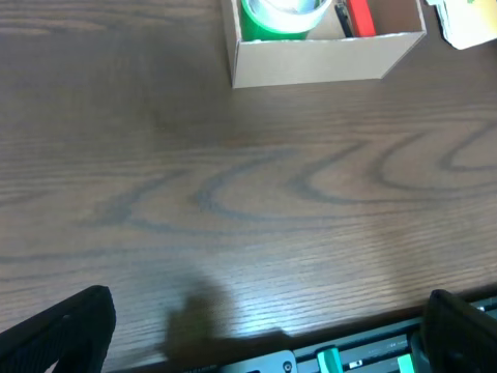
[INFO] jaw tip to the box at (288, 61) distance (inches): 11.7
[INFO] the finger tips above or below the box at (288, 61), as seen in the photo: below
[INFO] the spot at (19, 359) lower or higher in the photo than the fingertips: lower
